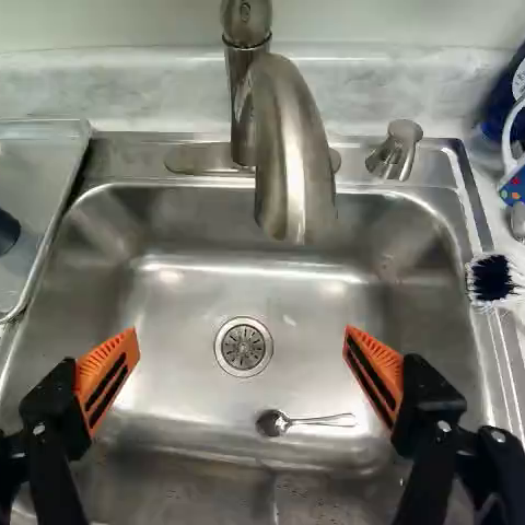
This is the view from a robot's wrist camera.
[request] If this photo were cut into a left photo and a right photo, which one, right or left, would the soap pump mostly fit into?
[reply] right
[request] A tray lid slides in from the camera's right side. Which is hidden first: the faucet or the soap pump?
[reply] the soap pump
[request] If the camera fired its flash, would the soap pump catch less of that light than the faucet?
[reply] yes
